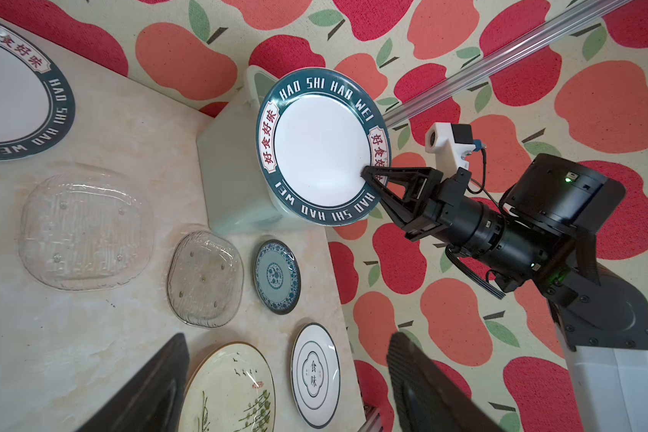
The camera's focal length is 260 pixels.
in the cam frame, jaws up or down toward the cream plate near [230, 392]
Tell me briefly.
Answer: It has to go down to point at the cream plate near [230, 392].
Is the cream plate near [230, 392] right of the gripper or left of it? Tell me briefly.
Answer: Left, that's it.
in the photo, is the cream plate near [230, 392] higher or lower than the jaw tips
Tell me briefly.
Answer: In the photo, the cream plate near [230, 392] appears lower than the jaw tips.
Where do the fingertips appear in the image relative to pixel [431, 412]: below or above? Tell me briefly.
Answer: In the image, the fingertips are above pixel [431, 412].
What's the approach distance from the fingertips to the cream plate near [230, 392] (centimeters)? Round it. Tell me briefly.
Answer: About 17 cm along the axis.
